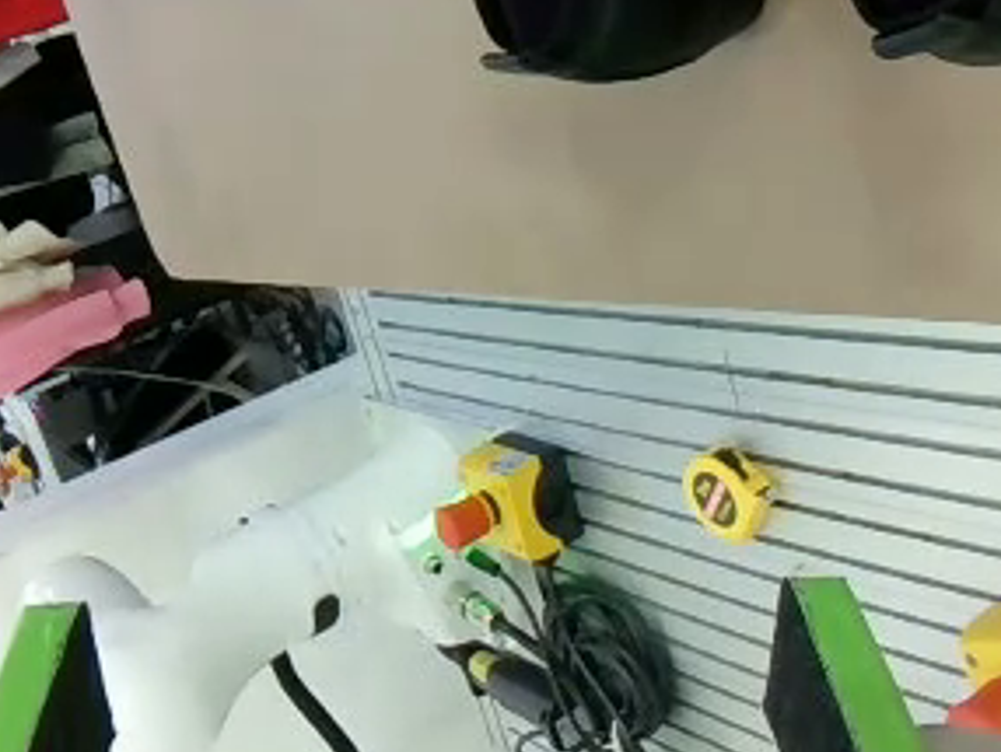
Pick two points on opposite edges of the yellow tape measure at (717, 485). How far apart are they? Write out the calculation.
Real span ≈ 6.1 cm
Edges: (689, 464), (765, 521)
Span in the image = sqrt((765 - 689)^2 + (521 - 464)^2) = 95 px
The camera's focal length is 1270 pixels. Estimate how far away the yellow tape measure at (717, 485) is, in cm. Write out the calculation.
Depth = focal length * real span / span in the image = 1270 * 6.1 / 95 = 81.5 cm
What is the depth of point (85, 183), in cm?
206.0
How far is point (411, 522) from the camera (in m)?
1.053
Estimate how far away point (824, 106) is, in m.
0.447
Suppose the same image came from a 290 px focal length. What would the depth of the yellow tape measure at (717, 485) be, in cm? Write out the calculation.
Depth = focal length * real span / span in the image = 290 * 6.1 / 95 = 18.6 cm
